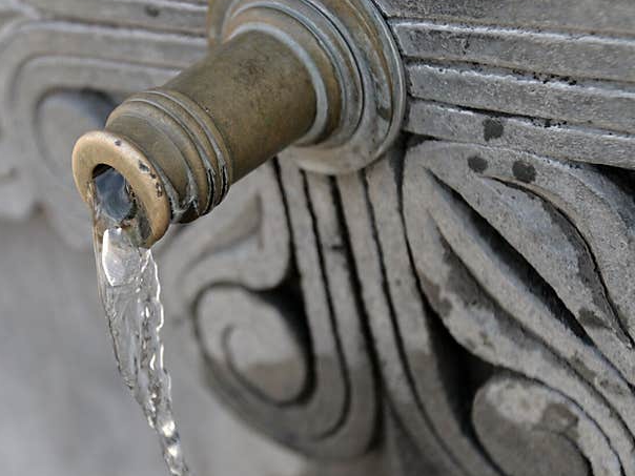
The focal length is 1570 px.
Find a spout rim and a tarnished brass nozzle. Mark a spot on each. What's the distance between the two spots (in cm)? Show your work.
Spout rim: pixel (129, 170), depth ≈ 37.6 cm
Tarnished brass nozzle: pixel (259, 91), depth ≈ 39.5 cm
Offset in the image plane ≈ 3.8 cm
Depth offset = 39.5 − 37.6 = 1.9 cm
Straight-line distance = √(offset in the image plane² + depth offset²) = √(3.8² + 1.9²) = 4.2 cm
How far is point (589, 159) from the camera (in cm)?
38.2
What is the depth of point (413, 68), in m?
0.402
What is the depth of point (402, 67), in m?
0.403
